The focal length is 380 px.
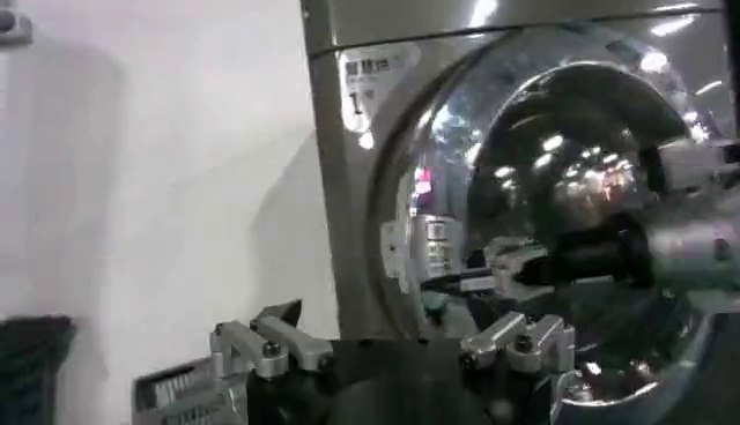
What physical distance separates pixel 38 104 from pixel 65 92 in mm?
100

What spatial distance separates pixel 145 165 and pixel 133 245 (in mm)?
299

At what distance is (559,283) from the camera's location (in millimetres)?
319

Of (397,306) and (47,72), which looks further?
(47,72)

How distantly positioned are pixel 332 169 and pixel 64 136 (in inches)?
53.40

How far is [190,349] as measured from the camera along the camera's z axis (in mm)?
1408

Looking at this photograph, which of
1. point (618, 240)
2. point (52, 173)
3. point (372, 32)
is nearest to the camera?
point (618, 240)

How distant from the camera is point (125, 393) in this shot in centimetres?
138.1

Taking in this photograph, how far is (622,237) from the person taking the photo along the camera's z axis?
12.24 inches

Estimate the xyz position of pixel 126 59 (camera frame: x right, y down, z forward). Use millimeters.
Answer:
(-915, -592, 1417)

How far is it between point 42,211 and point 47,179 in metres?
0.120

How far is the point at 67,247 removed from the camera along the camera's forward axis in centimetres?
138.7

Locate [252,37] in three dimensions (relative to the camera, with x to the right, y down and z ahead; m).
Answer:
(-0.449, -0.684, 1.442)

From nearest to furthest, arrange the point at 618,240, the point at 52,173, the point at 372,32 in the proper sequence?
the point at 618,240 → the point at 372,32 → the point at 52,173

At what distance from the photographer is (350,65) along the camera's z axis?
57.5cm

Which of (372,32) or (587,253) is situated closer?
(587,253)

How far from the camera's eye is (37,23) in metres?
1.397

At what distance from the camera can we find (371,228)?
58.8 cm

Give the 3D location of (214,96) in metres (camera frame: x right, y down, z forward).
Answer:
(-0.590, -0.457, 1.433)

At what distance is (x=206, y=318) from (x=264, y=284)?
0.246 metres

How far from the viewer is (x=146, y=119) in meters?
1.418

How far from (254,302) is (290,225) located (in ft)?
1.034

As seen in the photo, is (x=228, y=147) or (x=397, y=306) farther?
(x=228, y=147)
